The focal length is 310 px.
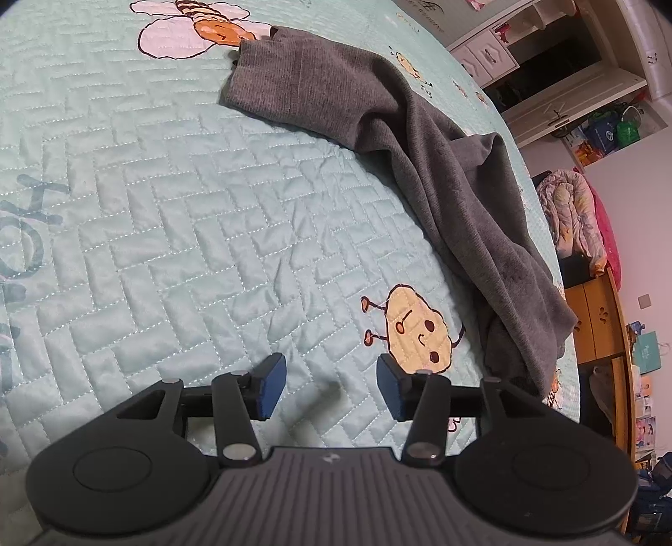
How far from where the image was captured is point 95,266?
0.109 metres

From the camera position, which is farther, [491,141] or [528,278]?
[491,141]

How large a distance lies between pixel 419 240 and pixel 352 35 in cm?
39.5

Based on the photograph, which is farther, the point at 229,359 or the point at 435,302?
the point at 435,302

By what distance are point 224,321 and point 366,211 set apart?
150 mm

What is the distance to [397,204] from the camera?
27.9cm

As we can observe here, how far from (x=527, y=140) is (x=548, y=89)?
1.072 meters

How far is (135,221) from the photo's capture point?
128 millimetres

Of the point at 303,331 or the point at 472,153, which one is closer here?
the point at 303,331

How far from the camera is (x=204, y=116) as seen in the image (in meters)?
0.173

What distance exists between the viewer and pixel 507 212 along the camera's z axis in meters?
0.328

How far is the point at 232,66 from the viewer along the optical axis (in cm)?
20.2

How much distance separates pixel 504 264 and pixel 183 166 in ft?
0.947

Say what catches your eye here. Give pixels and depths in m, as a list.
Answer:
- quilt (168, 235): 0.138 m

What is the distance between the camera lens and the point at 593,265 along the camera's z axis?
1.135 metres

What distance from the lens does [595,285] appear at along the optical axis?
116.3 centimetres

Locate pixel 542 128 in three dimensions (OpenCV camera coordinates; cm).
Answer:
(179.3, -132.4, 194.4)

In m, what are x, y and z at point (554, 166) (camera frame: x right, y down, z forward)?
(1.971, -1.044, 2.079)
